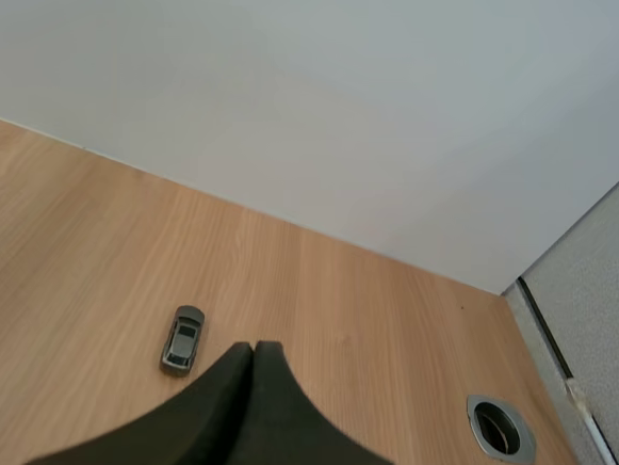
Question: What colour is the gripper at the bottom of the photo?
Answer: The gripper is black.

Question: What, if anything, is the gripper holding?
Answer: The gripper isn't holding anything.

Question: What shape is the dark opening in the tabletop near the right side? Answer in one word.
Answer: Round

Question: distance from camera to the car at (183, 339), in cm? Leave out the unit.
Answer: 33.5

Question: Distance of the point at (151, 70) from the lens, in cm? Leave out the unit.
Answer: 42.8

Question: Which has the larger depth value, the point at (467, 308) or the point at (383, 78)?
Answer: point at (467, 308)

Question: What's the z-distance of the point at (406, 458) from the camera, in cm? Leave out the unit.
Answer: 36.2

